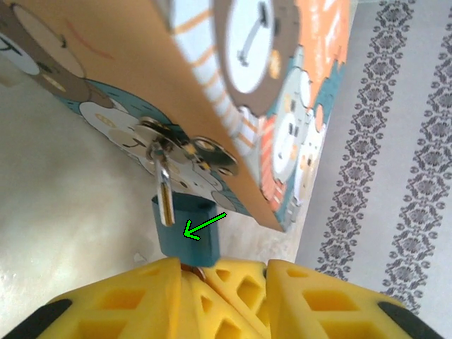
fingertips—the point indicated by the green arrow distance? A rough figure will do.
19 mm

